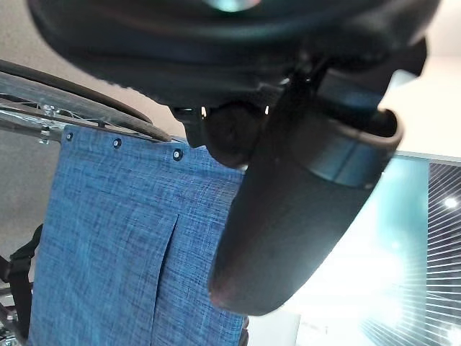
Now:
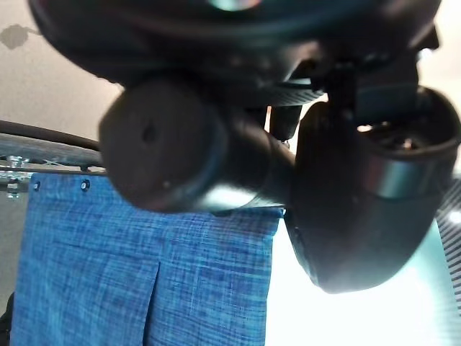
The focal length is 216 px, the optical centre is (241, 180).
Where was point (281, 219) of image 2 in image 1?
hidden
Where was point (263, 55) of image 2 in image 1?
on the gripper
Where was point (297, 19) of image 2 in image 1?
on the gripper
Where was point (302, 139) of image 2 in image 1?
moved
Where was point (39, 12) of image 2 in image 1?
on the gripper
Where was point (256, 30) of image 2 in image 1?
on the gripper
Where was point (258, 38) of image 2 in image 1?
on the gripper
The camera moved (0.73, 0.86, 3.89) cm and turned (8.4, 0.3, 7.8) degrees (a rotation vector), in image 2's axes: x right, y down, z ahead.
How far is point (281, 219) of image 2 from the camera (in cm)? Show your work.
Same point in image 1: hidden, so can't triangulate
Depth ≈ 14.0 cm
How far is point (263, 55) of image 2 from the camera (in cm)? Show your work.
Same point in image 1: it moves with the camera, so can't triangulate
Depth ≈ 4.6 cm
